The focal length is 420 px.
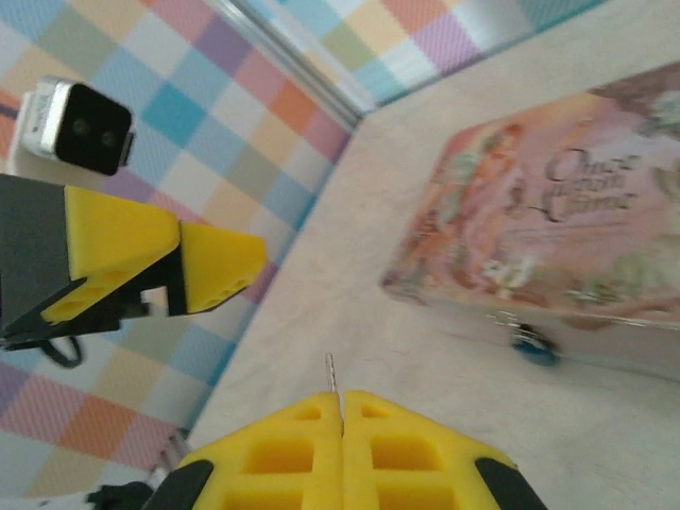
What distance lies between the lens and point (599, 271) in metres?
0.222

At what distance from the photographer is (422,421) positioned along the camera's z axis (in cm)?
7.6

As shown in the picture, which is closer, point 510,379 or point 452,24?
point 510,379

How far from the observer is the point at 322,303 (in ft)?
1.955

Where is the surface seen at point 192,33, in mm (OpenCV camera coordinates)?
(-263, -412, 765)

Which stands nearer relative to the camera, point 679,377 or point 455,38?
point 679,377

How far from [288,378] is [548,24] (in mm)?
593

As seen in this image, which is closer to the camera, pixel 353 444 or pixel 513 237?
pixel 353 444

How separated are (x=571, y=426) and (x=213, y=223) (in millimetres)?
667

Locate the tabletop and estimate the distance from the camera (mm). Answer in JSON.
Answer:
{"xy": [351, 308], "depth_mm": 535}

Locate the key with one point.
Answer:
(332, 373)

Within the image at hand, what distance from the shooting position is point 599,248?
229 millimetres

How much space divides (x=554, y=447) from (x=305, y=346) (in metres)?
0.347

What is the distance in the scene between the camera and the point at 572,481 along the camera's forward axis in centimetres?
25.5

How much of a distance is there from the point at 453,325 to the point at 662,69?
0.242 m

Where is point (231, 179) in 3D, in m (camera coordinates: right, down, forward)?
(-0.201, -0.150, 0.806)

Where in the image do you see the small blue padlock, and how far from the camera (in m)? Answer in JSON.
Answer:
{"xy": [531, 347], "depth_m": 0.278}

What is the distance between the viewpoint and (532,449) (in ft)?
0.922

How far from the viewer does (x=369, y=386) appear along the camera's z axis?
0.434m

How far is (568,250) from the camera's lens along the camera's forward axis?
243 mm
